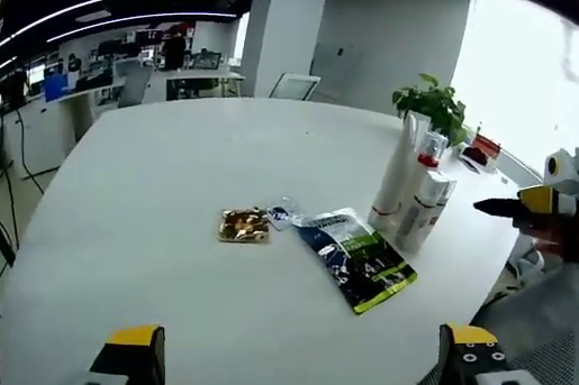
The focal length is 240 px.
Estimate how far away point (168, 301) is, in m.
0.20
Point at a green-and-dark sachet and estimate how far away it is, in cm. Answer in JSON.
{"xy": [355, 259], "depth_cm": 29.7}
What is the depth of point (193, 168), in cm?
41.2
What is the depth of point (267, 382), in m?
0.17
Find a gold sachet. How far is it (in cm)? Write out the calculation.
Position in the image: (244, 223)
Opposite edges: (219, 225), (269, 225)
Apparent size = 269 - 219 = 50 px
Actual size ~ 6.7 cm
Distance = focal length * actual size / apparent size = 240 * 6.7 / 50 = 32.2 cm
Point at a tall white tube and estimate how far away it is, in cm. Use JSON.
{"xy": [391, 174], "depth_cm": 30.7}
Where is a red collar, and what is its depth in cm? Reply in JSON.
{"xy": [427, 162], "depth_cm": 30.5}
